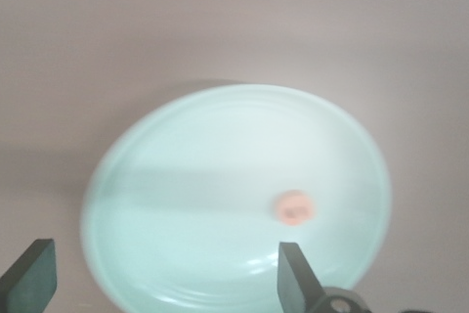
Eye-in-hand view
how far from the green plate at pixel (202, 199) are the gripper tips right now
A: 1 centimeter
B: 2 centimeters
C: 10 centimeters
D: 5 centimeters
C
